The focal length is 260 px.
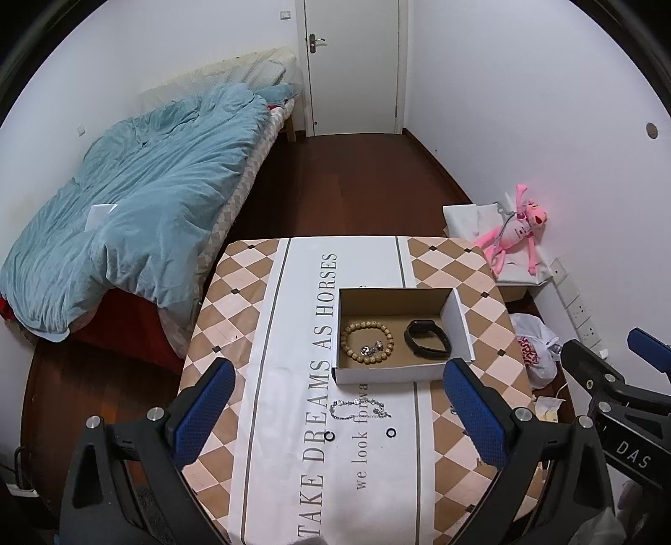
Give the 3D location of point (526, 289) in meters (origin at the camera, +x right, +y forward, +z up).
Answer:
(0.671, 0.731, -0.018)

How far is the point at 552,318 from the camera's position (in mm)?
648

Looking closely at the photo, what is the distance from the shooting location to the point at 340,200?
1.323 m

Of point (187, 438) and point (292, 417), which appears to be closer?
point (187, 438)

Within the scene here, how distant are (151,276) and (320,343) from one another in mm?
297

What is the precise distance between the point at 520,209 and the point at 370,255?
0.649 meters

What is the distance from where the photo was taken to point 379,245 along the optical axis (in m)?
0.470

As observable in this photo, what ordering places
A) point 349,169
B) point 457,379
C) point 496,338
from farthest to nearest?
1. point 349,169
2. point 496,338
3. point 457,379

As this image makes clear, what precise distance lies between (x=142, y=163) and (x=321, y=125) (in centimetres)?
163.0

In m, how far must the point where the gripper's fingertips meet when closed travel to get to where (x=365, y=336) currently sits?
0.230

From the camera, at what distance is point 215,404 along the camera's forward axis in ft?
0.283

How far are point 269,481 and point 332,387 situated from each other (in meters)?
0.147

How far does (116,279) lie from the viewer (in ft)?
1.052

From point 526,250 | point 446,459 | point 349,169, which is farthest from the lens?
point 349,169

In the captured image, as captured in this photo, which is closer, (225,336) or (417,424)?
(417,424)

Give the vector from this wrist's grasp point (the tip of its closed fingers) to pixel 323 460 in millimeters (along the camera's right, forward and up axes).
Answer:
(-15, 120, -170)

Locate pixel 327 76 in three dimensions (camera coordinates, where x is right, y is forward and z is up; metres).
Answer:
(-0.071, 1.539, 1.642)

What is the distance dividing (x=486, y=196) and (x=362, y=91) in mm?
1423

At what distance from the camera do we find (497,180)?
0.886 meters

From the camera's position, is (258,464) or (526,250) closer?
(258,464)

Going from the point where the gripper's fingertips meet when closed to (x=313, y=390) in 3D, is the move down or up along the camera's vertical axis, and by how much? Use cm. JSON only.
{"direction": "down", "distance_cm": 10.0}

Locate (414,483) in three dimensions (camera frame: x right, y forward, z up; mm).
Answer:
(91, 224, -232)

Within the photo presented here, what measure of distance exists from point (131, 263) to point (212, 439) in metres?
0.301

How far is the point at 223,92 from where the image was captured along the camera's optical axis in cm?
111.6

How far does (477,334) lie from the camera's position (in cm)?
34.4

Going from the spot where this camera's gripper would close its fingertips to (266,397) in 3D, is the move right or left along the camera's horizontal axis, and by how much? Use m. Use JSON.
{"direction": "left", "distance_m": 0.090}

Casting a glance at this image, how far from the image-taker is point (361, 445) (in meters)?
0.261
